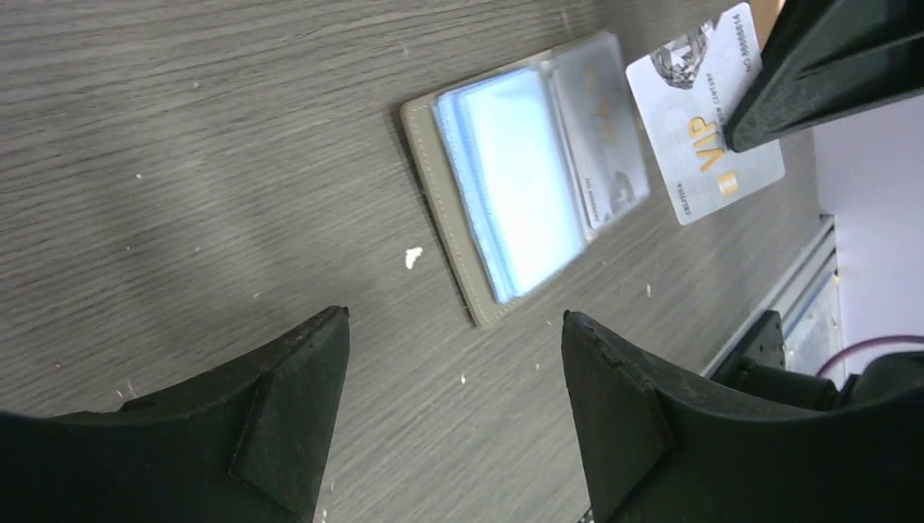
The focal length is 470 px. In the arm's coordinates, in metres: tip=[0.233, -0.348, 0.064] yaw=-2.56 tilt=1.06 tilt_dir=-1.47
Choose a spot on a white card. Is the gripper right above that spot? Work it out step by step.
White card: pixel (691, 78)
Going straight down, the gripper lands at: (378, 310)
Gap right in the picture ≈ 0.114 m
Gap up in the picture ≈ 0.100 m
Picture right, in the arm's axes = (cos(yaw), sin(yaw)) = (cos(-2.56), sin(-2.56)) = (-0.836, -0.549)
Picture up, in the arm's axes = (-sin(yaw), cos(yaw)) = (0.549, -0.836)
Move = gap right · picture right + gap up · picture up = 0.114 · (-0.836, -0.549) + 0.100 · (0.549, -0.836) = (-0.040, -0.146) m
Goal = tip + move = (0.233, -0.348) + (-0.040, -0.146) = (0.193, -0.494) m
Length of the move = √((-0.040)² + (-0.146)²) = 0.151 m
Lined up (within 0.02 m)? 0.151 ≥ 0.02, so no
